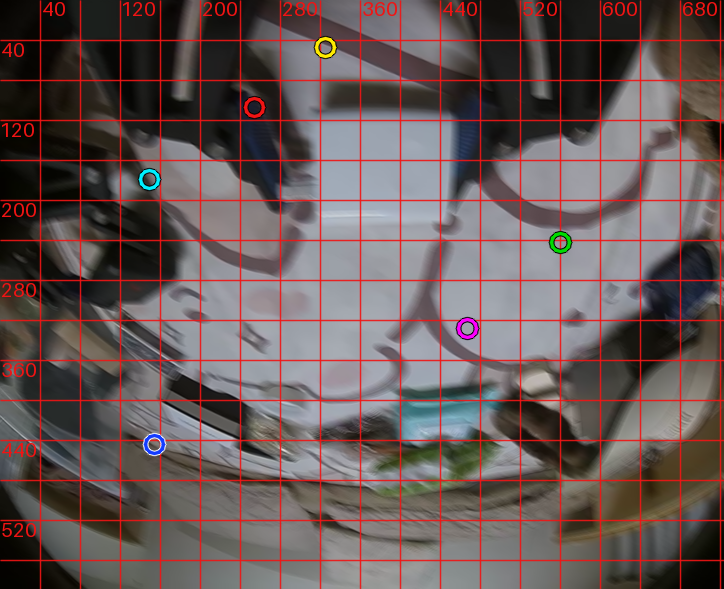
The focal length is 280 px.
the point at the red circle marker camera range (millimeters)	69
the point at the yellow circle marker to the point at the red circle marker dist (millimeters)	48
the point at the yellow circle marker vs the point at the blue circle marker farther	point at the blue circle marker
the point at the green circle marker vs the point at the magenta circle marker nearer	point at the green circle marker
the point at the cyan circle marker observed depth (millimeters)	124
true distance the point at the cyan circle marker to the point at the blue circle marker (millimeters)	941
